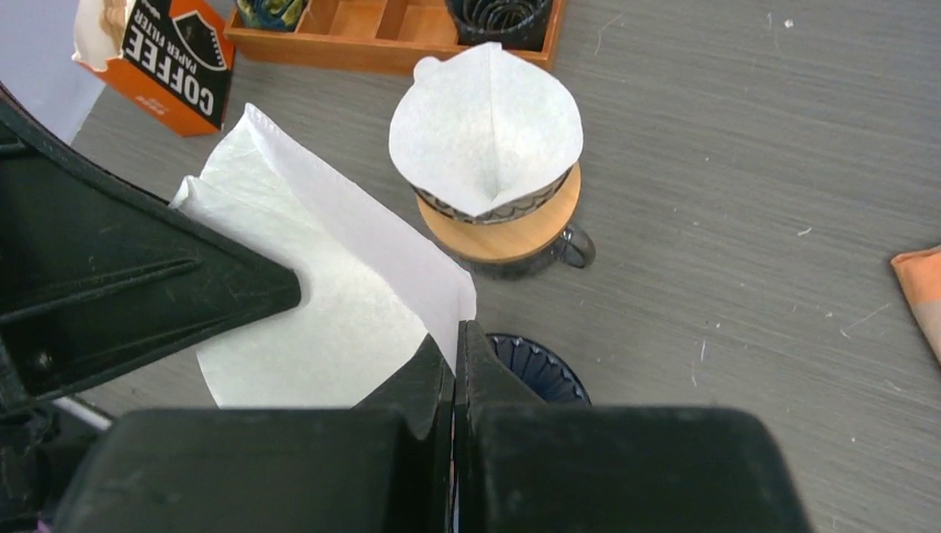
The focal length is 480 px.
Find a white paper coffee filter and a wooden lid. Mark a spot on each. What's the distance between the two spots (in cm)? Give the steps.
White paper coffee filter: at (485, 128), depth ≈ 28.3 cm
Wooden lid: at (495, 243), depth ≈ 33.8 cm
Difference across the image ≈ 6.5 cm
Depth difference = 33.8 − 28.3 = 5.5 cm
Total distance = √(difference across the image² + depth difference²) = √(6.5² + 5.5²) = 8.5 cm
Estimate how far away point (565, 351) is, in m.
0.416
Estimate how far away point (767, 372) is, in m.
0.387
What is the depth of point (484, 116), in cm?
28.2
